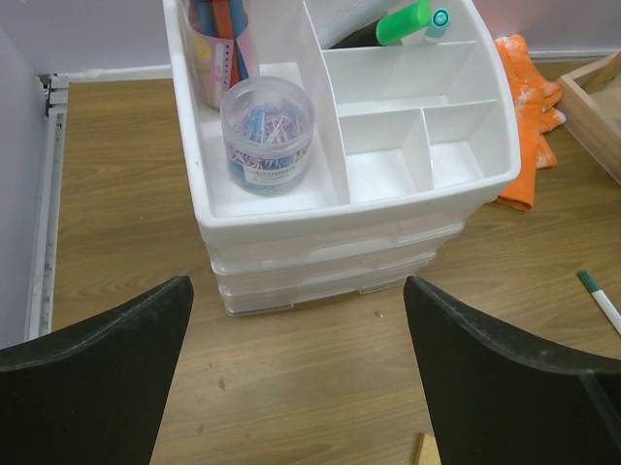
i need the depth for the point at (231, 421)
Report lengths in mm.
About 390mm.

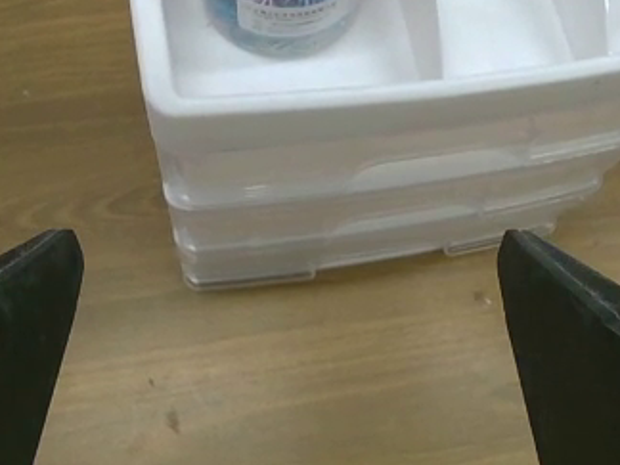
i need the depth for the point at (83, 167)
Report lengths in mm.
About 464mm.

